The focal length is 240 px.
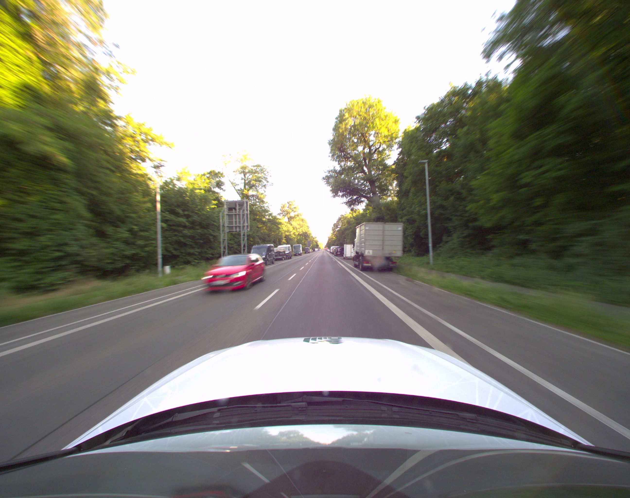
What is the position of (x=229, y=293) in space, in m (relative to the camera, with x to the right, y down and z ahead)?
(-3.33, 1.69, 8.73)

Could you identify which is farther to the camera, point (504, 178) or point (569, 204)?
point (504, 178)

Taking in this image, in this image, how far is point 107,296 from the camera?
30.4 ft

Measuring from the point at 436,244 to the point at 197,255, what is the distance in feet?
81.4

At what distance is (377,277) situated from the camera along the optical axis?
1271cm

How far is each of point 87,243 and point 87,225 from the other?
105 cm

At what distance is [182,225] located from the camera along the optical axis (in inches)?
887

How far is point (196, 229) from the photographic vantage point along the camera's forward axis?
79.0 feet

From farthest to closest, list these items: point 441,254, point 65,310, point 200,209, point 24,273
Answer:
point 200,209 > point 441,254 > point 24,273 > point 65,310

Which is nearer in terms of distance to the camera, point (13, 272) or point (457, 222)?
point (13, 272)

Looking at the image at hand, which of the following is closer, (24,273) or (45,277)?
(24,273)

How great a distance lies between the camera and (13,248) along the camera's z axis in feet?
34.8

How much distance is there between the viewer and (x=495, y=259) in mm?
13306

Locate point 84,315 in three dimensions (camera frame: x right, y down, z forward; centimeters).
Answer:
(-659, 188, 661)

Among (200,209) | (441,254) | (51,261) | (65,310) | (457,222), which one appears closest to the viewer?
(65,310)

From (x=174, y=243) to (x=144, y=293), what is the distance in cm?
1457

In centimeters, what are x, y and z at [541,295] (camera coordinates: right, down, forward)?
(558, 118, 593)

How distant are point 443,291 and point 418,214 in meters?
14.8

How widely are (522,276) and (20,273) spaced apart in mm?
21907

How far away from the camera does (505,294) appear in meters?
7.25

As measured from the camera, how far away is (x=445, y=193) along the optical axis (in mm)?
19343

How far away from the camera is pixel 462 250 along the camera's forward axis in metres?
17.4

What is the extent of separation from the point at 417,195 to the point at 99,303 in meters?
23.6
